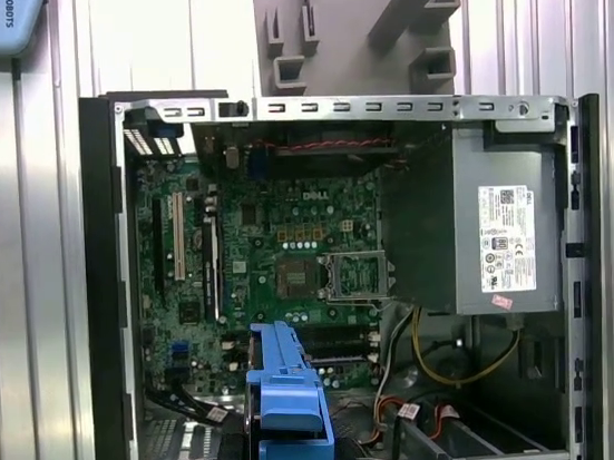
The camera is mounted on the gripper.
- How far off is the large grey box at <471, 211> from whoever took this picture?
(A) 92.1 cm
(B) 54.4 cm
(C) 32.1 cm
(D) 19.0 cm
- C
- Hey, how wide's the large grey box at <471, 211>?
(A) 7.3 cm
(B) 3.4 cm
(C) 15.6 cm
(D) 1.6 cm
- C
